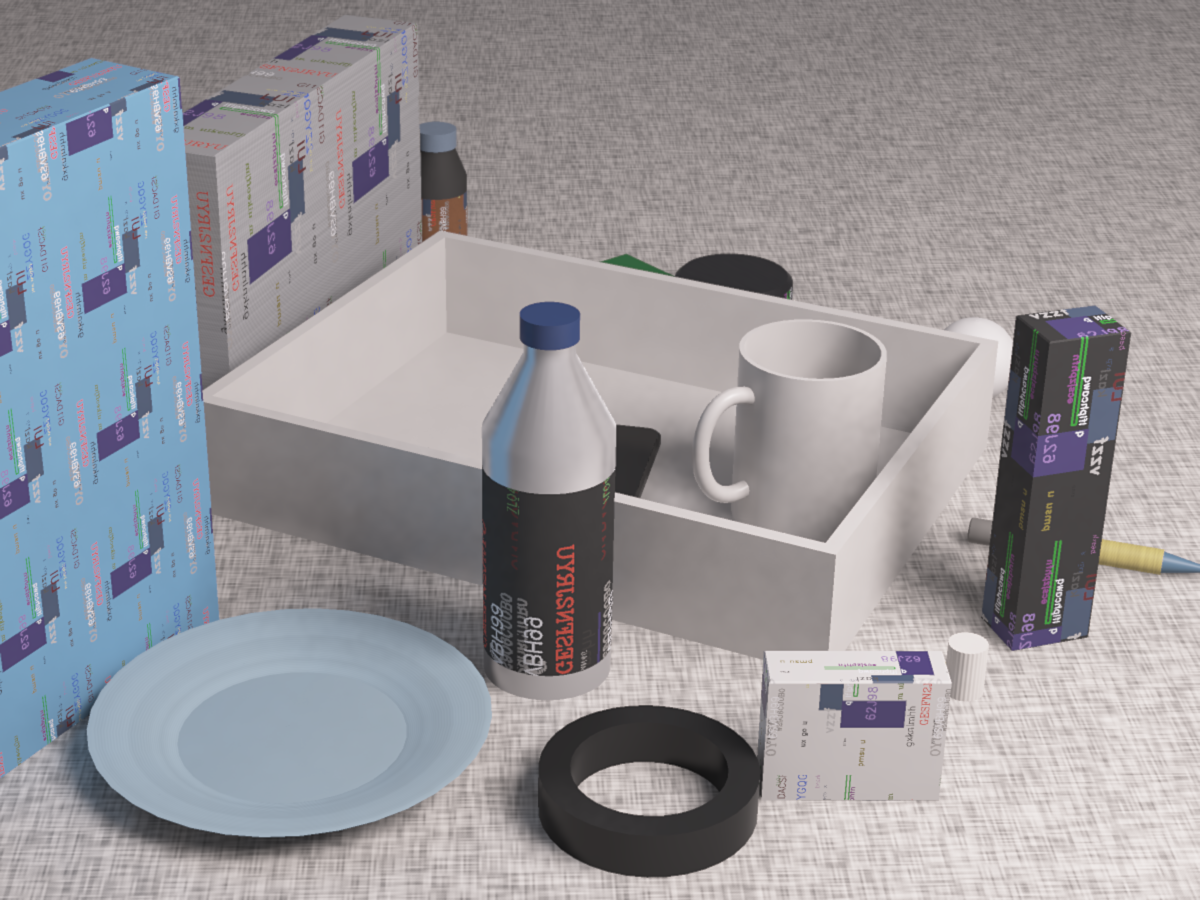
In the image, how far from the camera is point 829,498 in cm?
126.8

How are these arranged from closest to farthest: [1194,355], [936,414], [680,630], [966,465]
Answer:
[680,630], [936,414], [966,465], [1194,355]

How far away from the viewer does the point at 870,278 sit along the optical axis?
65.01 inches

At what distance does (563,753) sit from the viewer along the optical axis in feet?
3.466

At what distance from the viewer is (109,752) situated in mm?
1065

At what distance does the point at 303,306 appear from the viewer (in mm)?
1430

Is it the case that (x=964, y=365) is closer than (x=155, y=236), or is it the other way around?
(x=155, y=236)

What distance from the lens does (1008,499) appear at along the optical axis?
3.834ft

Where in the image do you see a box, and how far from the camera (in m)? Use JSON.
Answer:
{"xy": [852, 725], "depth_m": 1.045}

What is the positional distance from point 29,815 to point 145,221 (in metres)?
0.291

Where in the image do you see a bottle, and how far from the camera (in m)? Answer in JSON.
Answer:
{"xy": [548, 517], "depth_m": 1.089}

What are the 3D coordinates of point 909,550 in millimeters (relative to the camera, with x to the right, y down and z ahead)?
(181, 59, 1274)

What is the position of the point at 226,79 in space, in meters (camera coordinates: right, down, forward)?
(-0.351, -0.348, 2.052)

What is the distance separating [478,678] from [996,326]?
49.6cm

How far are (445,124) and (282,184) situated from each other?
25.2 cm

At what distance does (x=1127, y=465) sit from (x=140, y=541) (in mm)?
630

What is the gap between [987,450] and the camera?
1.402 m

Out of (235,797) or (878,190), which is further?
(878,190)

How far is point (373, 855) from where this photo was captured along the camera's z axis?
3.354ft
